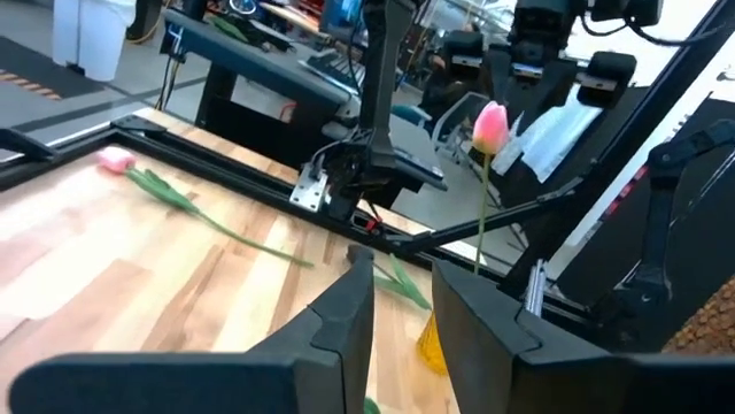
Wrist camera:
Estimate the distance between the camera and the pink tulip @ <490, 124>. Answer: 352 millimeters
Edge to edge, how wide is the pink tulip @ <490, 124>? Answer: 34 millimeters
